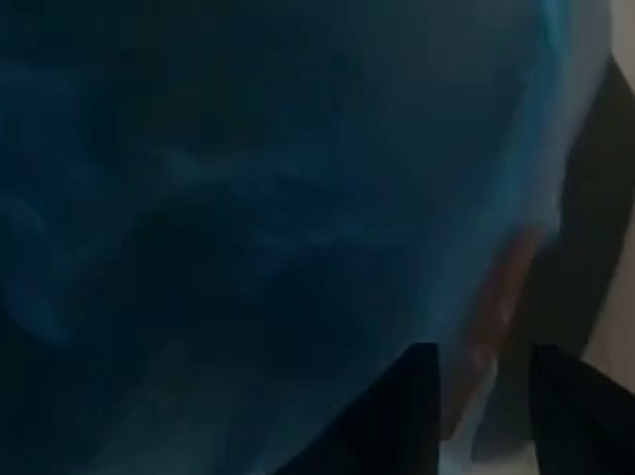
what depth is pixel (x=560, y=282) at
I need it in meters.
0.197 meters
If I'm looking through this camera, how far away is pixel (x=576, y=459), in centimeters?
7.9 centimeters
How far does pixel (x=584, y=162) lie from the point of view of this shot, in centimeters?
19.8 centimeters
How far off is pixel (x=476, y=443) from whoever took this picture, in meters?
0.210 meters
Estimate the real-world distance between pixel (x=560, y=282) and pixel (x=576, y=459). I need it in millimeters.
127 millimeters
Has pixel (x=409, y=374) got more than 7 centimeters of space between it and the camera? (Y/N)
Y
